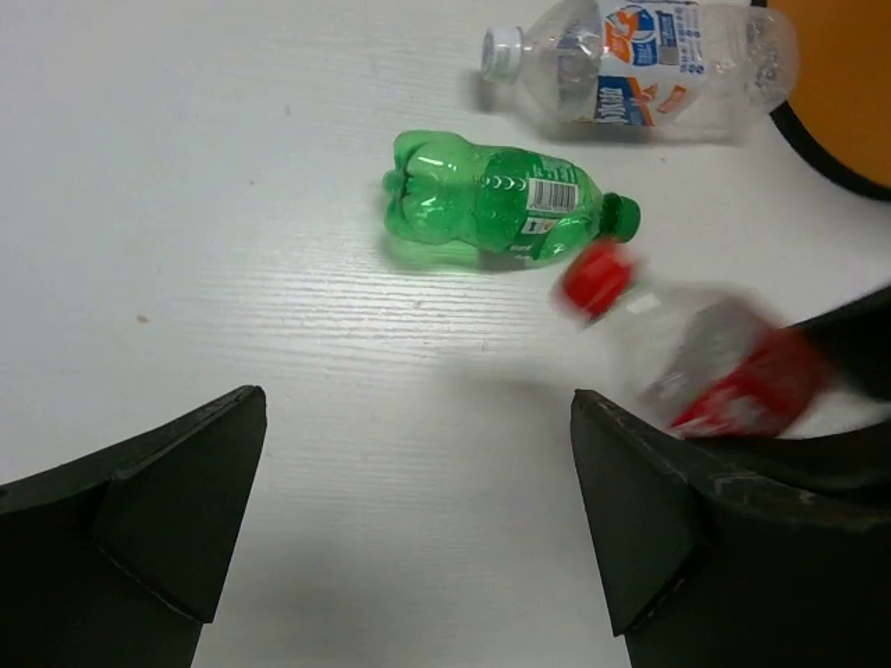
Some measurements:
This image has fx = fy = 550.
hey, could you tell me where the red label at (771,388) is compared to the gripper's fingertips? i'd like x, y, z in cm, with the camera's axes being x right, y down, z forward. 12.0, 0.0, 3.5
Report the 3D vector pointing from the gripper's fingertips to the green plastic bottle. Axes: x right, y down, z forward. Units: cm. 5.3, -8.9, 14.4
